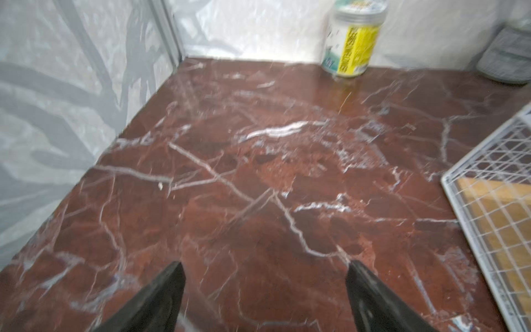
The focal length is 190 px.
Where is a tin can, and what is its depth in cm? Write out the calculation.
Pixel: (356, 18)
Edges: (326, 30), (376, 40)
Apparent size = √((376 - 326)² + (40 - 30)²) = 51 px
Actual size ≈ 7.9 cm
Depth = focal length · actual size / apparent size = 190 · 7.9 / 51 = 29.4 cm
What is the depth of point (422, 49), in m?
0.345
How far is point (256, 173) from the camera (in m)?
0.213
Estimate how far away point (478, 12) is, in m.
0.300
